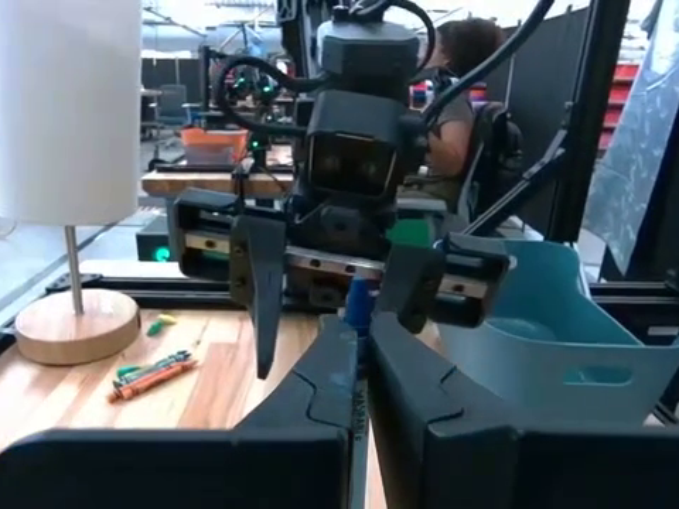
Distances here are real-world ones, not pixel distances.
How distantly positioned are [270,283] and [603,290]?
2.261 ft

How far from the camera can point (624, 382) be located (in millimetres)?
390

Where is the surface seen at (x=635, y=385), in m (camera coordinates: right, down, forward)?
(0.249, 0.110, 0.393)

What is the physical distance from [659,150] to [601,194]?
0.705m

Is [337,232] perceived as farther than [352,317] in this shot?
Yes

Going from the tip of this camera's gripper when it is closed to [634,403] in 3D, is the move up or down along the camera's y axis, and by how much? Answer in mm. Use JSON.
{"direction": "down", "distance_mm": 110}

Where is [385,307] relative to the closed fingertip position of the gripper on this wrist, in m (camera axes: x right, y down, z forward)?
(0.018, 0.007, 0.125)

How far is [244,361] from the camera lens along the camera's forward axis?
1.788ft

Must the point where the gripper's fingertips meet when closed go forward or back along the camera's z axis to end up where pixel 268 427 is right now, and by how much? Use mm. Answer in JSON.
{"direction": "back", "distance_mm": 53}

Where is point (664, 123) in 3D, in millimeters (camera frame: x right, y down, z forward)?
(1542, -623, 2242)

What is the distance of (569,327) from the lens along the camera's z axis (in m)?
0.569

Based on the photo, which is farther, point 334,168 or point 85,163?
point 85,163

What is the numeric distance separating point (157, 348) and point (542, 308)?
1.644 feet

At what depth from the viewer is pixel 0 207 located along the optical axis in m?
0.454

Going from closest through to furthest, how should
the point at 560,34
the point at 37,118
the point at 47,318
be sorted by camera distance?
the point at 37,118 → the point at 47,318 → the point at 560,34

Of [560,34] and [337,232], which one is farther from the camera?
[560,34]

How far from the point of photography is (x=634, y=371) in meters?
0.384

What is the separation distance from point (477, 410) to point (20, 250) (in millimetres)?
4006

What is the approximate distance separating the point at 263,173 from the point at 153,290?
1.101 m

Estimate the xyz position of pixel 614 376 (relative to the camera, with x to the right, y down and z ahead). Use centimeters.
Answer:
(23.1, 10.3, 39.3)

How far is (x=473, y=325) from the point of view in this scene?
0.265 m

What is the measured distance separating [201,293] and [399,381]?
2.122 feet

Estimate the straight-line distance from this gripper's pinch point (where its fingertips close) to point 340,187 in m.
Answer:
0.157

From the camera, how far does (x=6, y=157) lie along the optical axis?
43.5 cm

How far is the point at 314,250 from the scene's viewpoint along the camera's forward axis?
25.6 centimetres

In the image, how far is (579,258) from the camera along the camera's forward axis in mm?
599

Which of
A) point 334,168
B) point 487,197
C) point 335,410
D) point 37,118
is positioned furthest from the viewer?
point 487,197
